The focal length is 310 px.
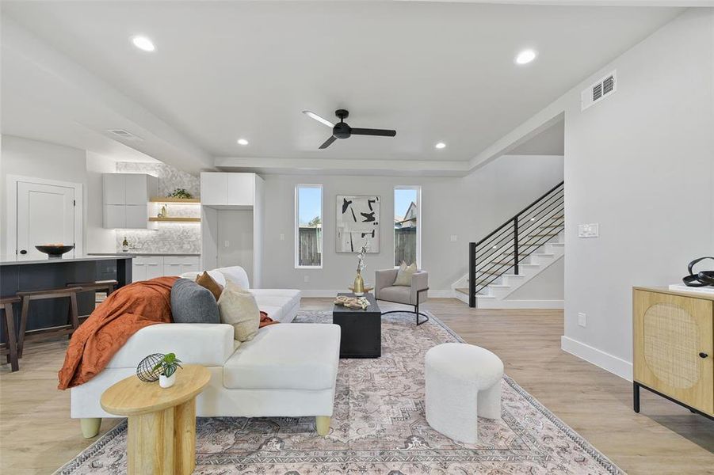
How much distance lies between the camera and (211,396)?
1815mm

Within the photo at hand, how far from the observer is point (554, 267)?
18.3 ft

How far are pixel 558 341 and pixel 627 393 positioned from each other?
1.32 metres

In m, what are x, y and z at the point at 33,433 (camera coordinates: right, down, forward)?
(-1.96, 1.19, 1.90)

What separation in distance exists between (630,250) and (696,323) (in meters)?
1.01

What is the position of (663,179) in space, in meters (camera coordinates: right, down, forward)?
(2.30, -0.44, 2.35)

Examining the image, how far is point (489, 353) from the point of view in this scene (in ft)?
6.69

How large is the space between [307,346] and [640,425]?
218 cm

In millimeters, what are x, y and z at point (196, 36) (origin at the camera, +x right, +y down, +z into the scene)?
(-1204, -1517, 2354)

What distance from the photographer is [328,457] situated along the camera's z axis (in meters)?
1.68

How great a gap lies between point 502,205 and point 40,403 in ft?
23.9

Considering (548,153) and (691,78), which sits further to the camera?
(548,153)

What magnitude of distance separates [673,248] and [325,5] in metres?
2.99

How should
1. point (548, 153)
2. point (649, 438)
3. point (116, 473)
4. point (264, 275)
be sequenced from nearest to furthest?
point (116, 473)
point (649, 438)
point (548, 153)
point (264, 275)

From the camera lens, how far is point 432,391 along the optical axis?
1948 mm

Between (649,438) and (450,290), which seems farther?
(450,290)

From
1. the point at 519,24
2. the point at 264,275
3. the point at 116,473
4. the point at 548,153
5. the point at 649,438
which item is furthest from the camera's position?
the point at 264,275

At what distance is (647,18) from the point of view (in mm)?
2215

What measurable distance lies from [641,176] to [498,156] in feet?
8.78

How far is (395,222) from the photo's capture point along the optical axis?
671 centimetres

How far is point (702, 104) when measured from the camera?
6.91ft

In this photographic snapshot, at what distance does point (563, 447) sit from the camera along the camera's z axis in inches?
69.7

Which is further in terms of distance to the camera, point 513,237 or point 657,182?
point 513,237
